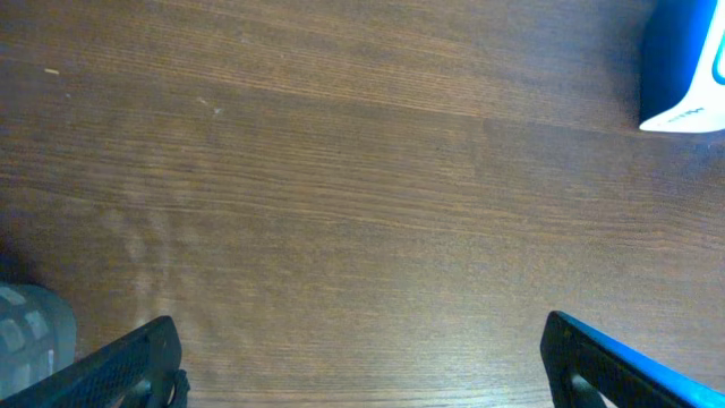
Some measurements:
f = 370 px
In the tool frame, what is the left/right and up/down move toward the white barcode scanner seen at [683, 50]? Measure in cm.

26.3 centimeters to the right, 5.4 centimeters up

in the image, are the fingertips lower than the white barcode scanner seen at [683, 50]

yes

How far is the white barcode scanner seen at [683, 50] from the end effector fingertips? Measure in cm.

37.0 centimeters

